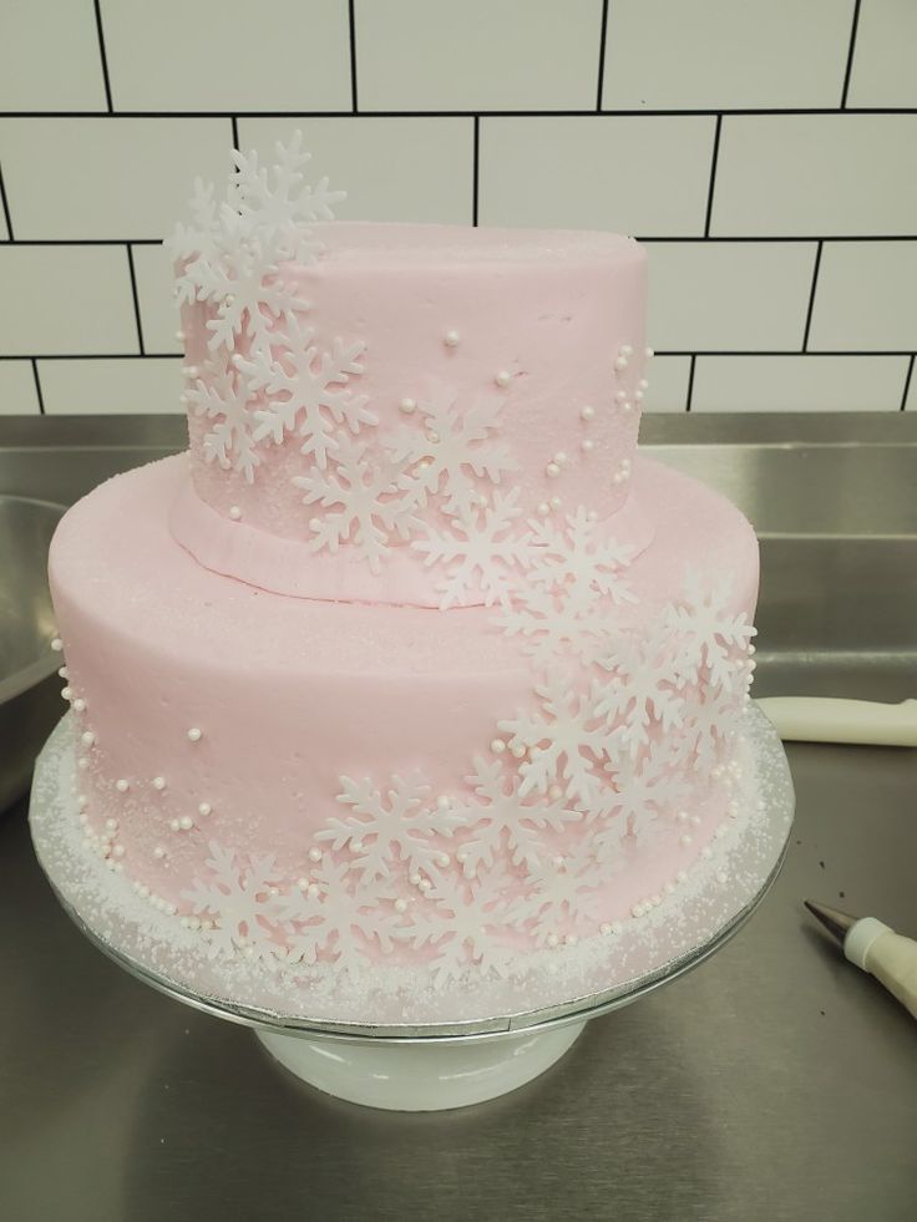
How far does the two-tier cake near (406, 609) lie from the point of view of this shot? About 52.6 cm.
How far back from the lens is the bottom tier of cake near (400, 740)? About 50.3 cm.
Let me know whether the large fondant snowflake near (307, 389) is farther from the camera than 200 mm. Yes.
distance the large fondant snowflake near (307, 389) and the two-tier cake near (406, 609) About 8.7 cm.
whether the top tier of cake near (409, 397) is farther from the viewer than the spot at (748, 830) No.
